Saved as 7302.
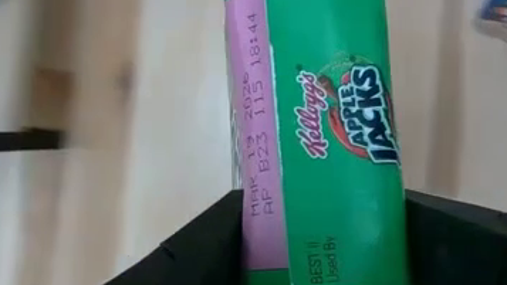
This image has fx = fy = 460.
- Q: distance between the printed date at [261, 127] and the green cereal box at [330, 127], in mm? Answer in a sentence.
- It's about 13 millimeters.
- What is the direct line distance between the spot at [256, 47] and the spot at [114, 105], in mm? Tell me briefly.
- Best guess: 212 millimeters.
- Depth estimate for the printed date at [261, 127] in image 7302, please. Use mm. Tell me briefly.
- Somewhere near 88 millimeters.
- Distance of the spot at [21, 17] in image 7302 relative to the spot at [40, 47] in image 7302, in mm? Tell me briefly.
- ~25 millimeters
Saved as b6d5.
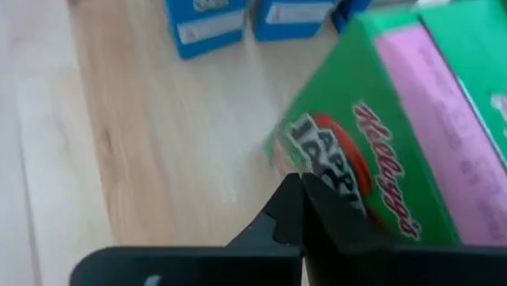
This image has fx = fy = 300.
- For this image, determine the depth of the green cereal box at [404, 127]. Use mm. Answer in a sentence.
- Its depth is about 58 millimeters.
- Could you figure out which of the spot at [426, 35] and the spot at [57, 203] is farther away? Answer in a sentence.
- It's the spot at [57, 203].
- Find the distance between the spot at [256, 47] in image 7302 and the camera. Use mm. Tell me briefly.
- Roughly 92 millimeters.
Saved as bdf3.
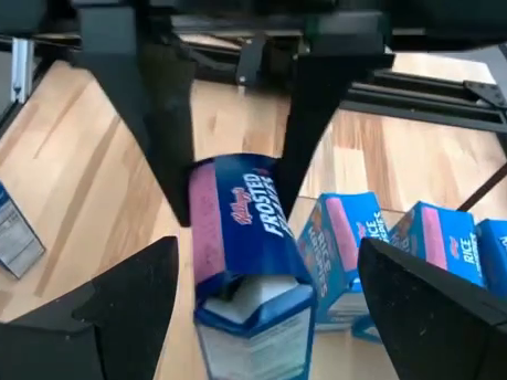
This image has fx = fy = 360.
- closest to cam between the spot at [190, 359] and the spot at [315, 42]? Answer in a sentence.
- I'd say the spot at [315, 42].
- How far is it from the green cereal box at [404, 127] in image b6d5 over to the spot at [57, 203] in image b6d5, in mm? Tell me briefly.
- About 215 millimeters, straight-line.
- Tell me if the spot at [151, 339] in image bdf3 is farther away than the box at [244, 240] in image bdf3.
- no
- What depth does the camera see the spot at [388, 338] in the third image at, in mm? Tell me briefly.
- 91 millimeters or so.
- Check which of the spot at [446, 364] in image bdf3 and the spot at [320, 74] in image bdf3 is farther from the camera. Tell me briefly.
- The spot at [320, 74] in image bdf3, I'd say.
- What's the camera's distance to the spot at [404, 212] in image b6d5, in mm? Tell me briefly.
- Somewhere near 64 millimeters.
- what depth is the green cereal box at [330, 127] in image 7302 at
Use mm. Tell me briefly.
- 86 millimeters.
